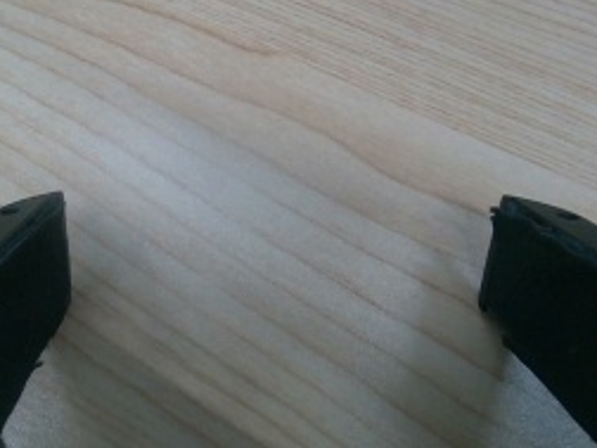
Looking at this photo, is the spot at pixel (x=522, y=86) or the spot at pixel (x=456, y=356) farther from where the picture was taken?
the spot at pixel (x=522, y=86)
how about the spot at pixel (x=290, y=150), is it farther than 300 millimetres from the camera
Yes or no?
no
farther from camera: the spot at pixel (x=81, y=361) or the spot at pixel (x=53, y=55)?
the spot at pixel (x=53, y=55)
